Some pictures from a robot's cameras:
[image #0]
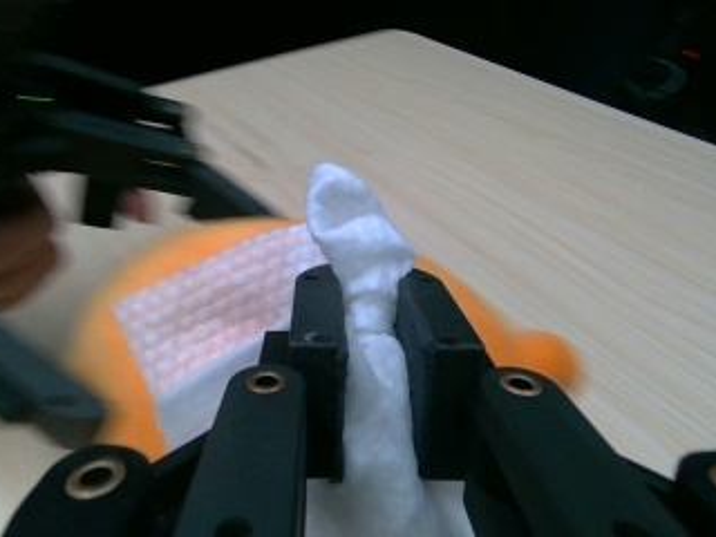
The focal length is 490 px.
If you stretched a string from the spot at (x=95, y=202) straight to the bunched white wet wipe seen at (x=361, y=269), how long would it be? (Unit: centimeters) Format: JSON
{"result_cm": 12.2}

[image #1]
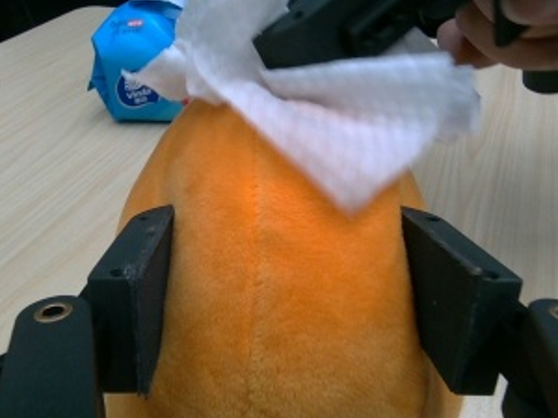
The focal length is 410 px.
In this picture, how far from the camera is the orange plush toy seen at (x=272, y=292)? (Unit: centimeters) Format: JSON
{"result_cm": 7.1}

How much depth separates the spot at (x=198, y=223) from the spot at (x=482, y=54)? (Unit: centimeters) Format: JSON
{"result_cm": 9.1}

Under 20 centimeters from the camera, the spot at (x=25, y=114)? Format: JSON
{"result": false}

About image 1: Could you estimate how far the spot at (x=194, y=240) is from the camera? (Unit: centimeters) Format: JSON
{"result_cm": 8.0}

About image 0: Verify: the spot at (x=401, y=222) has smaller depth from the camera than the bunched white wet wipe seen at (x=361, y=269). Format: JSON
{"result": false}

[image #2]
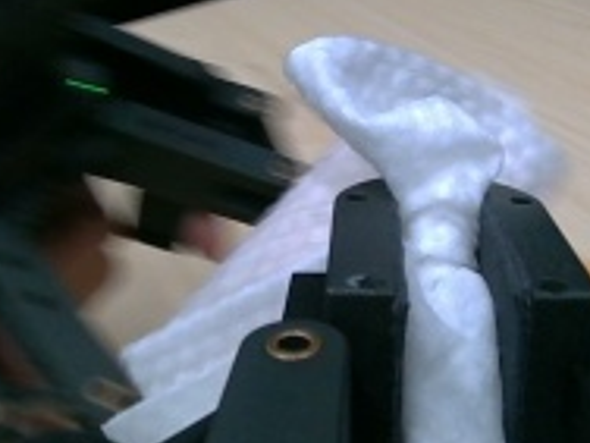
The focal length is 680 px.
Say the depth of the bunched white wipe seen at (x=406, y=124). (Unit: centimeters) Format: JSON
{"result_cm": 10.5}

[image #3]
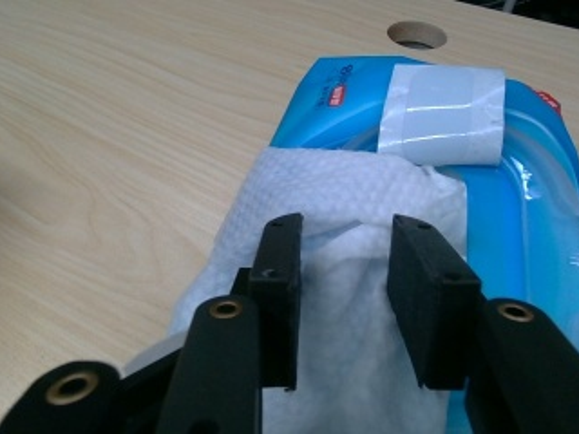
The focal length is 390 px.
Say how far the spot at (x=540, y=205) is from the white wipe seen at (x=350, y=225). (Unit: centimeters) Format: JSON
{"result_cm": 5.8}

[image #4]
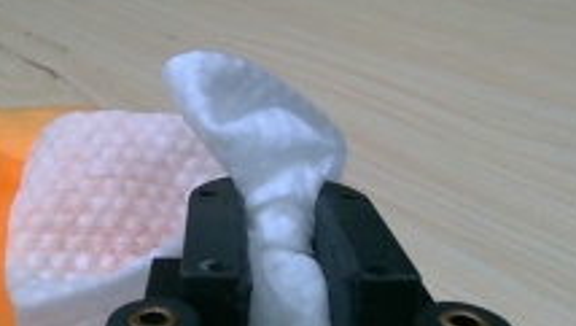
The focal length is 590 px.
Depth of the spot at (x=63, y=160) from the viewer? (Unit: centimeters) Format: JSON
{"result_cm": 11.8}

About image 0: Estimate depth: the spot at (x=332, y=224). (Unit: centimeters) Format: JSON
{"result_cm": 11.4}

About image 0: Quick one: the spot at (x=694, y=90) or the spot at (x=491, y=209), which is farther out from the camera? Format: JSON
{"result": "spot at (x=694, y=90)"}

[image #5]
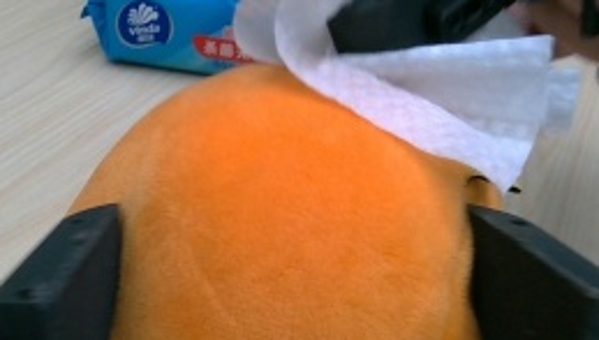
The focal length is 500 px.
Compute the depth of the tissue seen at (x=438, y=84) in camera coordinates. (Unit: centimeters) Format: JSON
{"result_cm": 11.3}

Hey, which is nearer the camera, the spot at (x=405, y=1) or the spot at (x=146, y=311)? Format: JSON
{"result": "spot at (x=146, y=311)"}

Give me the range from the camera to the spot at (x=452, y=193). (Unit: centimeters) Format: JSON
{"result_cm": 9.4}

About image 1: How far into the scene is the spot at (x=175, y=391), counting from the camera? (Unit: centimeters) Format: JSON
{"result_cm": 6.9}

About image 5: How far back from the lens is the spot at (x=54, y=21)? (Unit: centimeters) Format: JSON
{"result_cm": 36.2}

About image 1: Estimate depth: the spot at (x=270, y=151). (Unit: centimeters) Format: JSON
{"result_cm": 9.2}

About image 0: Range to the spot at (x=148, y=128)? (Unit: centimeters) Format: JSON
{"result_cm": 17.5}

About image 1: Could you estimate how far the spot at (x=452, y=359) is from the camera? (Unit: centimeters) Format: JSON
{"result_cm": 7.0}

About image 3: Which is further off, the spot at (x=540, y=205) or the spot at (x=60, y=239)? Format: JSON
{"result": "spot at (x=60, y=239)"}

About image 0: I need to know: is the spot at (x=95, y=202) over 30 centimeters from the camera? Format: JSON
{"result": false}

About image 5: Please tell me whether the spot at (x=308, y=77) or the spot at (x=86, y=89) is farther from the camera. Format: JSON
{"result": "spot at (x=86, y=89)"}

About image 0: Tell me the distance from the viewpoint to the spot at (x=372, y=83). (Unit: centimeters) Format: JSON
{"result_cm": 51.4}

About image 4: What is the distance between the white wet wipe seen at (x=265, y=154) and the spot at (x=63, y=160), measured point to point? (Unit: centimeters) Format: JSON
{"result_cm": 4.5}

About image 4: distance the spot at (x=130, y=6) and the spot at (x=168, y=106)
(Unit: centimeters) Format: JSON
{"result_cm": 16.0}

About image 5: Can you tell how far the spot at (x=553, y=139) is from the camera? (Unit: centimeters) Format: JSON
{"result_cm": 30.5}

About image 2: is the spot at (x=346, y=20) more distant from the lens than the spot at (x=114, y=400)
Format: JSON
{"result": true}

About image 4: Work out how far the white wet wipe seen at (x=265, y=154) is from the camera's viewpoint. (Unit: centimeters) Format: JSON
{"result_cm": 10.6}

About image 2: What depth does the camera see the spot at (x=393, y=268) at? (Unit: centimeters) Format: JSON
{"result_cm": 7.8}

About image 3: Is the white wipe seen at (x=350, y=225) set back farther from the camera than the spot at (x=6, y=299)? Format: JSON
{"result": false}

